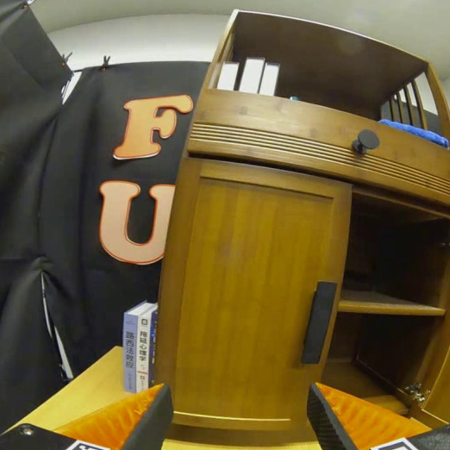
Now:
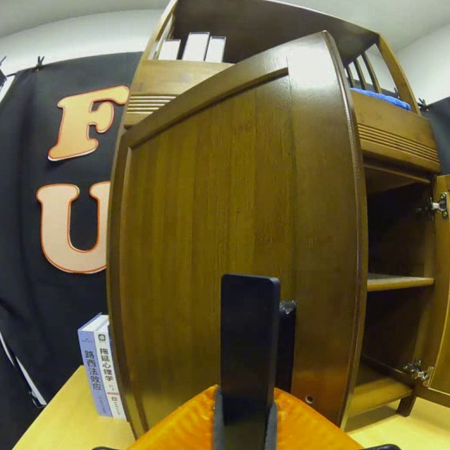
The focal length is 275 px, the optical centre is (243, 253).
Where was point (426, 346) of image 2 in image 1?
[427, 371]
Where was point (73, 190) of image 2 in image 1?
[135, 188]
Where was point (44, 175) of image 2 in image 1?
[108, 171]
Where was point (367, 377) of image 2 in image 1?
[372, 392]
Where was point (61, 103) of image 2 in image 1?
[127, 106]
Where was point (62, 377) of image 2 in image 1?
[95, 354]
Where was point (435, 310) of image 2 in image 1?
[441, 340]
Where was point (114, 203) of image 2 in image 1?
[173, 217]
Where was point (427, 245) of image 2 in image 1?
[445, 278]
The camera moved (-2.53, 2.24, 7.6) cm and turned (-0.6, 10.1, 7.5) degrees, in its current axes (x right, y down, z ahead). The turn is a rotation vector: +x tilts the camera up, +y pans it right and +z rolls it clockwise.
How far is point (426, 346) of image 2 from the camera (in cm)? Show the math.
Same point in image 1: (427, 371)
Lens distortion: too large to triangulate
Depth ≈ 45.9 cm
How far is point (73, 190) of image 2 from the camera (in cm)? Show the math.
Same point in image 1: (135, 188)
Lens distortion: too large to triangulate
Depth ≈ 74.4 cm
